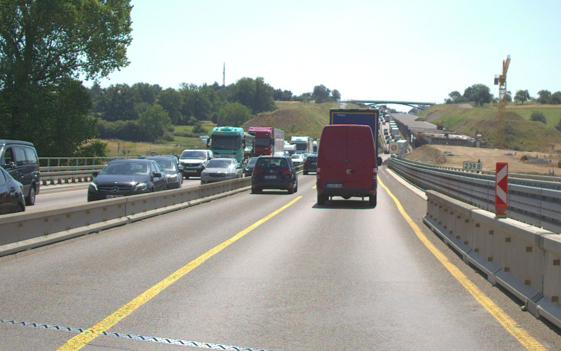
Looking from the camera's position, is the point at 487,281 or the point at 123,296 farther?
the point at 487,281

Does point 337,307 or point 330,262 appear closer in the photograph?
point 337,307

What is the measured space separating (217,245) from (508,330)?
10.3m

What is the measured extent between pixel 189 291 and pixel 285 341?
12.2 ft

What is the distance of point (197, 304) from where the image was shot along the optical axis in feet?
40.5

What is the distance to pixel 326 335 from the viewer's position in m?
10.4

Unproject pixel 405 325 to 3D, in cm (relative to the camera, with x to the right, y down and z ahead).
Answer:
(115, 137, 1093)

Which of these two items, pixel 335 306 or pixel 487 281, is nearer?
pixel 335 306

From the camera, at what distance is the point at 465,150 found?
3381cm

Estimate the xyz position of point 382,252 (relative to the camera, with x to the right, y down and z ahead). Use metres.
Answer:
(1.70, 1.26, 19.66)

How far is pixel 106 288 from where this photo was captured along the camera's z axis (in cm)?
1353

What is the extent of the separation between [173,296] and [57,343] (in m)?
3.73

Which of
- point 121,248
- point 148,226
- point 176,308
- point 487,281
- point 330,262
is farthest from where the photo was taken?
point 148,226

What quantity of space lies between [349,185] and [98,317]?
1041 inches

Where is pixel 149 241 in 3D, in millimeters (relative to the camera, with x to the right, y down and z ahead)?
(-2345, 1170, 21241)

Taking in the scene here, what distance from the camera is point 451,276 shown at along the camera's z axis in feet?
51.8

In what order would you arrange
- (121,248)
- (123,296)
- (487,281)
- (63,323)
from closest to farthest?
1. (63,323)
2. (123,296)
3. (487,281)
4. (121,248)

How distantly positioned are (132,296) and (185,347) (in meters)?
3.62

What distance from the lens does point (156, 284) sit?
14.1 metres

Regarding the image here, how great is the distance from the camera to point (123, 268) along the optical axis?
16017mm

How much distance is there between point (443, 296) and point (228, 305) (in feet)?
8.79

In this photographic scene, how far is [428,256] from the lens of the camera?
1903 cm

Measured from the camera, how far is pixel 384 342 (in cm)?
988
